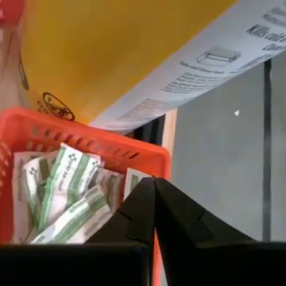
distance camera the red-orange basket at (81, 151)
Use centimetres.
17.8 centimetres
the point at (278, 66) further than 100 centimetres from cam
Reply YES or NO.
YES
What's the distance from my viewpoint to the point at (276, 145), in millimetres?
1722 millimetres
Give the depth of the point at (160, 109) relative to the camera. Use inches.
5.5 inches
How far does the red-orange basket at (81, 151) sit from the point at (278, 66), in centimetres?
208.4 centimetres
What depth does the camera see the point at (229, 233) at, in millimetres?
63 millimetres
